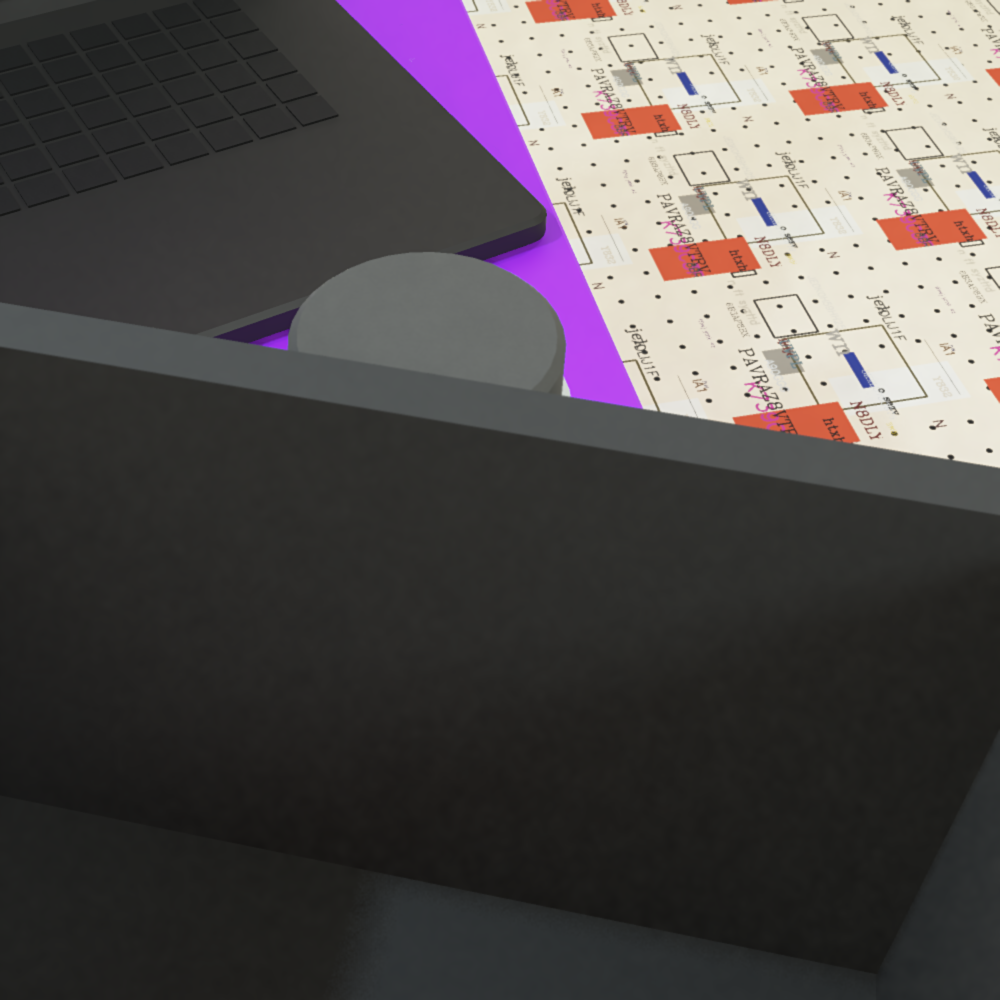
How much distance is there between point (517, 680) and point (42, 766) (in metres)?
0.142

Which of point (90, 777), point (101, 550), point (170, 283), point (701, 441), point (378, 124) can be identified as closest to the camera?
point (701, 441)

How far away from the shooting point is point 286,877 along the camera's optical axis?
15.04 inches

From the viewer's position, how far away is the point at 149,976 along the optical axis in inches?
14.29

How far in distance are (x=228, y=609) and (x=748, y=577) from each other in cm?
11.1

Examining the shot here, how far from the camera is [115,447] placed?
0.282 meters

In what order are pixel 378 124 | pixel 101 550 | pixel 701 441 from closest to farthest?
pixel 701 441 < pixel 101 550 < pixel 378 124

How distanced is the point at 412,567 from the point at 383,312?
5.7 centimetres

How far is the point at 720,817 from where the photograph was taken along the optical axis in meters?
0.333

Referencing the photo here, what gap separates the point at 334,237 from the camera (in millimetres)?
551

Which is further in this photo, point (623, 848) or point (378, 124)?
point (378, 124)

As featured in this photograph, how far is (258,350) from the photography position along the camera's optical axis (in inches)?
10.64

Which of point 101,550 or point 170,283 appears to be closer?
point 101,550

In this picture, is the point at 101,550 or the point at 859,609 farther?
the point at 101,550

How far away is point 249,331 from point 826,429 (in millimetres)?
970

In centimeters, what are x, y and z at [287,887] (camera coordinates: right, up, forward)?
(-5.4, -9.9, 38.0)

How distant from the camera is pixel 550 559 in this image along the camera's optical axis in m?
0.280

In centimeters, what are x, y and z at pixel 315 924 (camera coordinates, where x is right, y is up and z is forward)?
(-4.6, -10.7, 37.4)

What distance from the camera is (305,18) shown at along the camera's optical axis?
656 mm

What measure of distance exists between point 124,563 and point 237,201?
28.6 centimetres

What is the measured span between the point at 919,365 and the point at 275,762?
1.229m

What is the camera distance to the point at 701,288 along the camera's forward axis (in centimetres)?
154.3

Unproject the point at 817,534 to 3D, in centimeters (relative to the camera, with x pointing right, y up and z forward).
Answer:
(5.6, -0.6, 26.1)
